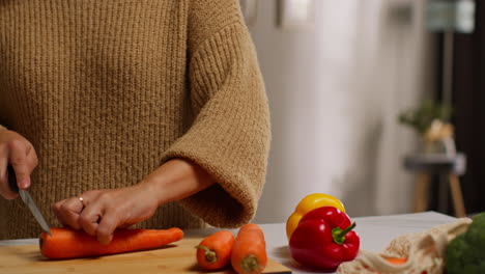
[request] How far apart are the red bell pepper @ (324, 239) and the yellow bell pepper @ (310, 207) in real space, point to point? No need to be exact. Spell it out.
[reply] eighteen centimetres
[request] How far apart are point (190, 107) and the carrot @ (93, 247) in real space, point to point? No need to be exact. Spell it out.
[reply] forty centimetres
[request] How far apart are point (251, 116) and the knife @ (27, 200) in real space, point to point? No need to be exact. Spell it out.
[reply] thirty-six centimetres
[request] How far apart are point (17, 102) and point (202, 28) in real space, point to point? No need to be exact. Spell it out.
[reply] thirty-three centimetres
[request] the depth at the carrot @ (93, 247)? No need to be exact. Spell it out.
[reply] one hundred thirty-four centimetres
[request] What distance separates the knife from the camera? No need to be exact. Spell it out.
[reply] one hundred thirty-seven centimetres
